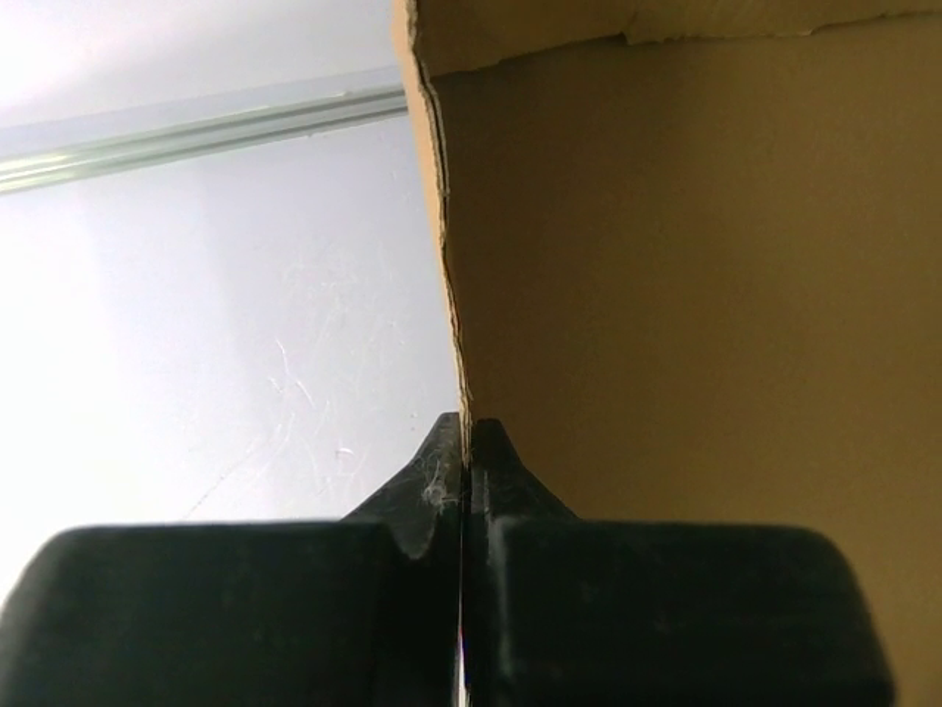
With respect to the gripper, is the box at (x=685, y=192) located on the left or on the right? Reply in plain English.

In this image, the box sits on the gripper's right.

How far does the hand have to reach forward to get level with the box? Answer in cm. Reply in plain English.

To be level with the box, the gripper must still advance 8.7 centimeters.

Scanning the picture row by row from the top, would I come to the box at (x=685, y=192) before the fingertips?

Yes.

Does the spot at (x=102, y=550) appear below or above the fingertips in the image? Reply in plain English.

The spot at (x=102, y=550) appears below the fingertips in the image.

